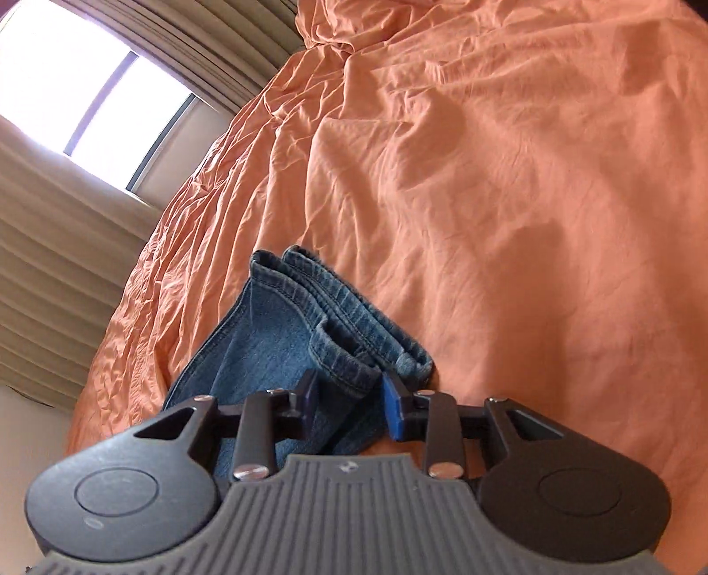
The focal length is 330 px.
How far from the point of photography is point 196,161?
1333mm

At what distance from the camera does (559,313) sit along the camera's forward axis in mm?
119

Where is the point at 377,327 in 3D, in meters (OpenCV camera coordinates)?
(0.013, 0.015, 0.163)

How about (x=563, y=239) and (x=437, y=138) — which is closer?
(x=563, y=239)

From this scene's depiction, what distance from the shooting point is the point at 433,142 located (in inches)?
7.84

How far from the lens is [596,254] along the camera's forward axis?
0.114 meters

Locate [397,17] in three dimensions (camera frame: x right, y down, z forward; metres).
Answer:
(0.067, -0.407, 0.342)

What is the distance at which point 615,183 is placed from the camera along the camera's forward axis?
113 mm

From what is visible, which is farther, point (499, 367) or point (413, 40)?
point (413, 40)

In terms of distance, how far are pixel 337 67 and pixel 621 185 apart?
47.8 centimetres

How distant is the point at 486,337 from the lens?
137mm

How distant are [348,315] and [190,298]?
0.290 meters

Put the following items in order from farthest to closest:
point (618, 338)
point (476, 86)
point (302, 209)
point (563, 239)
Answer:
point (302, 209), point (476, 86), point (563, 239), point (618, 338)

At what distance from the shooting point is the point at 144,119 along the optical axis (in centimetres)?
121.6

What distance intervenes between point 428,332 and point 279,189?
0.224 meters

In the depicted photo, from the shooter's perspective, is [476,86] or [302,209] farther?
[302,209]

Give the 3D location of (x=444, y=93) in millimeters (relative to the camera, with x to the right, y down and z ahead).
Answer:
(74, -162, 215)

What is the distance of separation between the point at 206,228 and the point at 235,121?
0.423 meters

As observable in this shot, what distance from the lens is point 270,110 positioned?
1.612ft

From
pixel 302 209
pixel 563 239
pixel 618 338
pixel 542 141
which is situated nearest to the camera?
pixel 618 338

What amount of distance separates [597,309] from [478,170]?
10.5 centimetres

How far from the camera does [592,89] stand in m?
0.130

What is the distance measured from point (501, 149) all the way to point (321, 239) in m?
0.144
